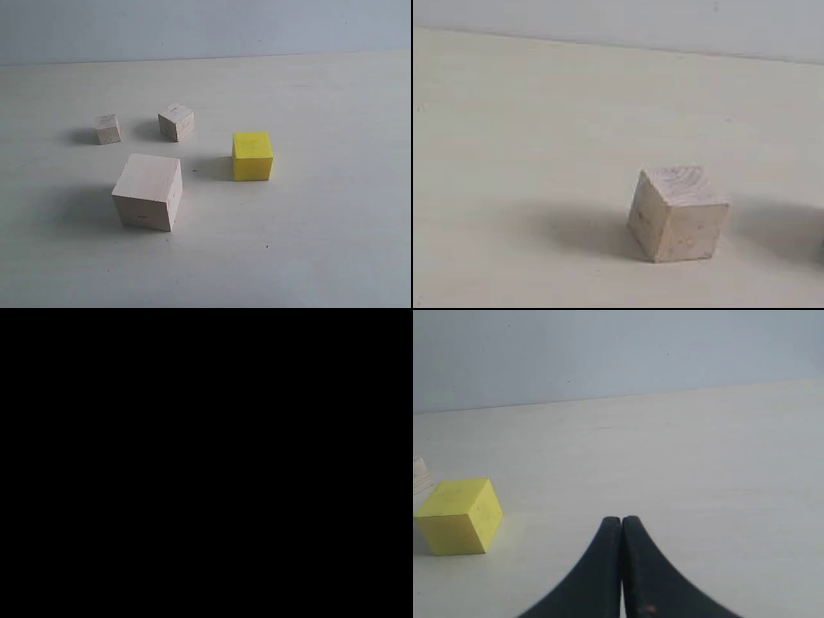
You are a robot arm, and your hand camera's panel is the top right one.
> Would you mind estimating how wide the small cubes near 678,215 is?
57 millimetres
